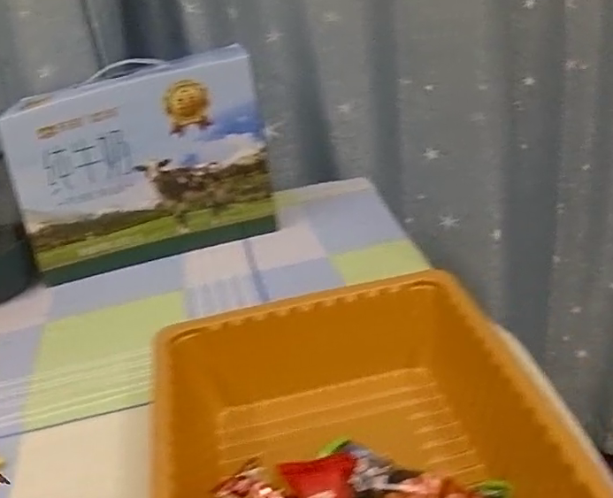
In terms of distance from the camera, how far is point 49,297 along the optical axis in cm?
69.4

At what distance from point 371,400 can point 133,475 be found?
175 mm

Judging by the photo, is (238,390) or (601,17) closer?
(238,390)

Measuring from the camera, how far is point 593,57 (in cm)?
98.1

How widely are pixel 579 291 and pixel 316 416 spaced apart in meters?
0.896

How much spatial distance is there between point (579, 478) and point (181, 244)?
1.769 ft

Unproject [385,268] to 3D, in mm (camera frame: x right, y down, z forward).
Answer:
(75, 18, 636)

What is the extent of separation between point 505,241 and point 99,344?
0.688 m

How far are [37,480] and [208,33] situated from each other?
59.3cm

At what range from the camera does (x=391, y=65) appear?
913 mm

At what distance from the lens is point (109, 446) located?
452 mm

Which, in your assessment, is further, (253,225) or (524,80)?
(524,80)

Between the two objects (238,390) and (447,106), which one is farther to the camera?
(447,106)

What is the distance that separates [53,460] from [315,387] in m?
0.203

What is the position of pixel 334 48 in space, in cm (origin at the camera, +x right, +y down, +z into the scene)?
(3.5, -27.5, 87.1)

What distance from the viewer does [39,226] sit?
2.276 feet

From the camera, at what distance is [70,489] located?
414 millimetres

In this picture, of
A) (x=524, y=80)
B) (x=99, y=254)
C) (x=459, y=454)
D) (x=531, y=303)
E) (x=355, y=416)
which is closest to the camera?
(x=459, y=454)

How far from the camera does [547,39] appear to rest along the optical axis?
0.961m

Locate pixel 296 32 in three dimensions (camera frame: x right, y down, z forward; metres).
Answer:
(-0.016, -0.297, 0.868)

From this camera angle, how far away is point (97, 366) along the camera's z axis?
1.807 feet

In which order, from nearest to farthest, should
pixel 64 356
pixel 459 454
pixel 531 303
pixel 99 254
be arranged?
pixel 459 454 < pixel 64 356 < pixel 99 254 < pixel 531 303

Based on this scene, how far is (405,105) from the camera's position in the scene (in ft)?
3.062
